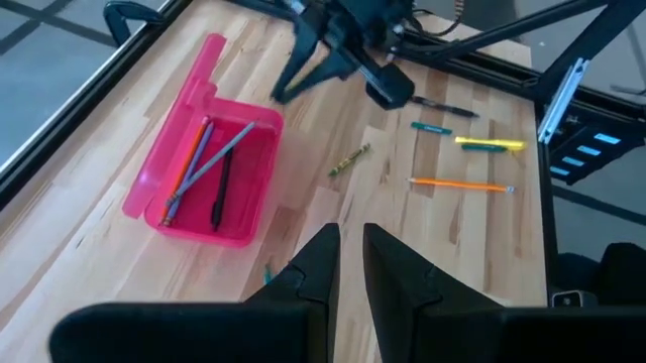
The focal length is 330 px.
Farther one, the spot at (218, 138) or the spot at (605, 100)? Use a full sentence.
Answer:
Seen from the camera, of the spot at (218, 138) and the spot at (605, 100) the further one is the spot at (605, 100).
In this picture, how far from the camera is the spot at (210, 109) in inches? Use a full sentence.
Answer:
From where the picture was taken, the spot at (210, 109) is about 19.8 in away.
checking depth order, the black pen located at (219, 203) or the spot at (581, 241) nearer the camera? Use a full sentence.
Answer:
From the camera's viewpoint, the closer of the black pen located at (219, 203) and the spot at (581, 241) is the black pen located at (219, 203).
The spot at (416, 178) or the spot at (386, 16): which one is farther away from the camera? Use a full sentence.
Answer:
As for the spot at (416, 178) and the spot at (386, 16), the farther away is the spot at (416, 178).
Could you check if the spot at (508, 228) is closer to the camera than 10 in?
Answer:
No.
Report the point-to-point distance between the spot at (508, 228) and the black pen located at (219, 203). In inches, please. Use a full sentence.
Answer:
The 3D distance between the spot at (508, 228) and the black pen located at (219, 203) comes to 17.3 in.
